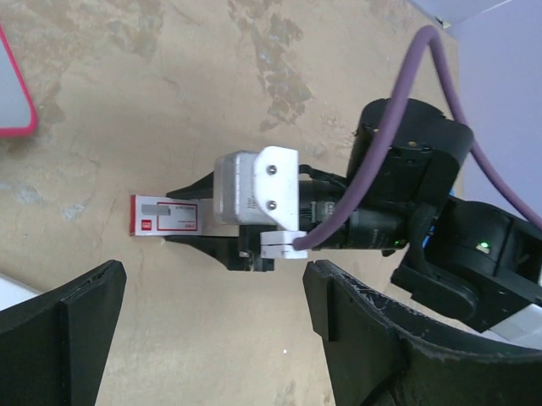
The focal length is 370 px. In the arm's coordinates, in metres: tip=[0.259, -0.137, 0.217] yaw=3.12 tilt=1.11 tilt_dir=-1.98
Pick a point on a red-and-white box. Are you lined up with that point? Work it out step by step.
Red-and-white box: at (165, 216)
Spot straight below the gripper: (84, 263)
Error right in the picture ≈ 0.066 m
Error up in the picture ≈ 0.044 m
Picture right, in the arm's axes = (cos(yaw), sin(yaw)) = (cos(3.12), sin(3.12)) = (-1.000, 0.022)
Picture up, in the arm's axes = (-sin(yaw), cos(yaw)) = (-0.022, -1.000)
Move = error right × picture right + error up × picture up = 0.066 × (-1.000, 0.022) + 0.044 × (-0.022, -1.000) = (-0.067, -0.043) m
Target = tip + move = (0.259, -0.137) + (-0.067, -0.043) = (0.192, -0.180) m
Distance to move = √((-0.067)² + (-0.043)²) = 0.080 m
Lined up (within 0.02 m)? 0.080 ≥ 0.02, so no
